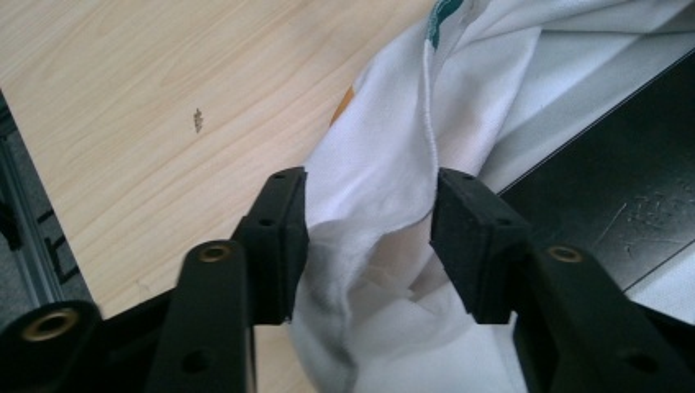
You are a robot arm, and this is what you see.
Is the point at (x=127, y=112) at less than 180 millimeters from the camera? Answer in JSON.
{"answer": false}
Does the gap between the lens and the point at (x=600, y=230) exceed 200 millimeters? Answer in JSON.
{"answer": false}
how far apart the point at (x=467, y=154) and the point at (x=497, y=18)
Report lengths in mm. Answer in JSON.
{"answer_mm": 68}
How far into the scene is the point at (x=467, y=154), counting from the camera, in mm? Answer in JSON.
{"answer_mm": 161}
